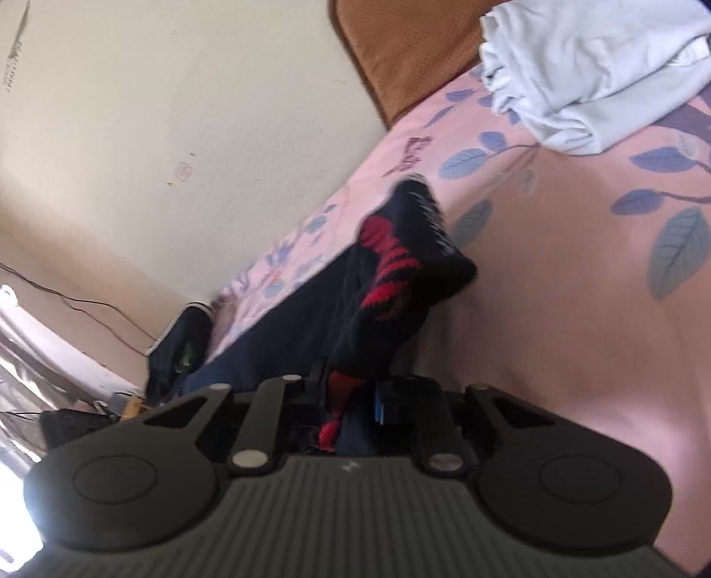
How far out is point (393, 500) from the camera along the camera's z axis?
4.9 centimetres

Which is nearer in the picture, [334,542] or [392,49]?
[334,542]

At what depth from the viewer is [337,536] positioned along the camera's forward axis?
4.1 cm

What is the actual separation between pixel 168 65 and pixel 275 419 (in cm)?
42.6

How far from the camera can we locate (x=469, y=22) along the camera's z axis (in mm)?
224

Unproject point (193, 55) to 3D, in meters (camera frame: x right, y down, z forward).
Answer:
(-0.181, -0.272, 0.282)

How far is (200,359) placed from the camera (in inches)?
20.56

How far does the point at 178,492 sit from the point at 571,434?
8.6 cm

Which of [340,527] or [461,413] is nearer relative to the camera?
[340,527]

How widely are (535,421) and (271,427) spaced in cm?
6.5

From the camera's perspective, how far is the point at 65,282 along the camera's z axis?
0.748m

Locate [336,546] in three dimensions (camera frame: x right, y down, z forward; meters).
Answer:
(-0.002, 0.039, 0.039)

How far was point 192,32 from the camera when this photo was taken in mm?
258

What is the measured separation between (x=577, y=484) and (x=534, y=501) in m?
0.011

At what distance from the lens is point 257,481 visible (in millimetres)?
54

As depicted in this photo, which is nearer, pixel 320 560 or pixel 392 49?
pixel 320 560

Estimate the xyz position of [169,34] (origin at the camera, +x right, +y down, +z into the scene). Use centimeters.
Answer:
(-21.2, -29.9, 25.7)

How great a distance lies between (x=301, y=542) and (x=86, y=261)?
2.948 ft

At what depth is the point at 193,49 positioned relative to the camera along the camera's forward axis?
276 mm

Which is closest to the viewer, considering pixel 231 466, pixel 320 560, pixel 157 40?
pixel 320 560

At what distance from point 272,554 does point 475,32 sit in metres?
0.371

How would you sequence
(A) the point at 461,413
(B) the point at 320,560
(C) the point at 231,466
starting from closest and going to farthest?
(B) the point at 320,560 → (C) the point at 231,466 → (A) the point at 461,413

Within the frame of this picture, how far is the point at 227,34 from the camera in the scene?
0.264 m
